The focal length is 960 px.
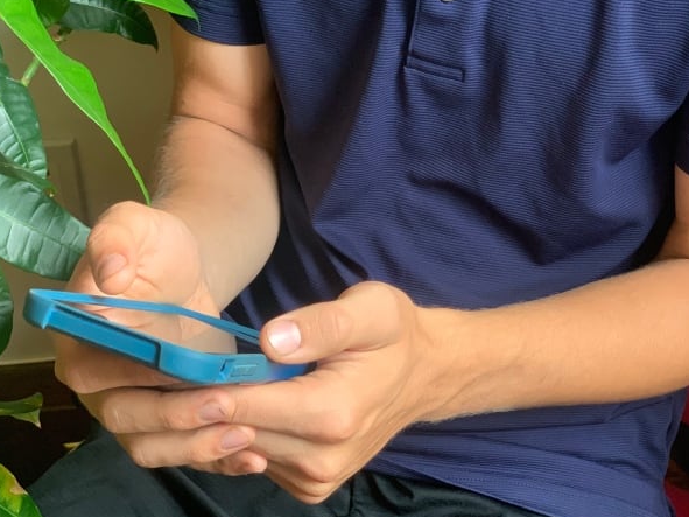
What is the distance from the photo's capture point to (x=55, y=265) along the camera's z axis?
23.9 inches

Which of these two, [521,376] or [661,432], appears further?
[661,432]

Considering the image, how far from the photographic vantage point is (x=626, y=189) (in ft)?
2.33

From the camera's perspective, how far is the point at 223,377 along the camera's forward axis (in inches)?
17.8

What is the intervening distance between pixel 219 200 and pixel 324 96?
119 millimetres

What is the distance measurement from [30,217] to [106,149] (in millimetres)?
633

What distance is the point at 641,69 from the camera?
0.65 m

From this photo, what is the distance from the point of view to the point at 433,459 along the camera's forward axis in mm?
739

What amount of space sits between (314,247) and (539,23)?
0.28 m

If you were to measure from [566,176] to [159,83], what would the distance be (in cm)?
64

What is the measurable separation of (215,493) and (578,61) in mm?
420

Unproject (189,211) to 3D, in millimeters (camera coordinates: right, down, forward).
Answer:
(-117, -35, 736)

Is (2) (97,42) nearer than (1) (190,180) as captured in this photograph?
No

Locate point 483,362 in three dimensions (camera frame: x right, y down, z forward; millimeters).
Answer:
(91, 68, 631)

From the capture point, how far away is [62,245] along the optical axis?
1.99 feet

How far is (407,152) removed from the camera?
732 millimetres

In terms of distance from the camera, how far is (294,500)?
736 millimetres

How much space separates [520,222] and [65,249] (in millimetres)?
330

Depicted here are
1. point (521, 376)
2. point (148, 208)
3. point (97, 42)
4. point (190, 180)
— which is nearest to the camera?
point (148, 208)

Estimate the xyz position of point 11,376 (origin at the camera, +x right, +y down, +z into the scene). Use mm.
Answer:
(-474, 167, 1394)

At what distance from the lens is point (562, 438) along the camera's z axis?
740mm

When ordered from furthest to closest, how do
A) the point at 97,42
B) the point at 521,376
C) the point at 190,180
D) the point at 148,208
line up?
the point at 97,42 > the point at 190,180 > the point at 521,376 > the point at 148,208
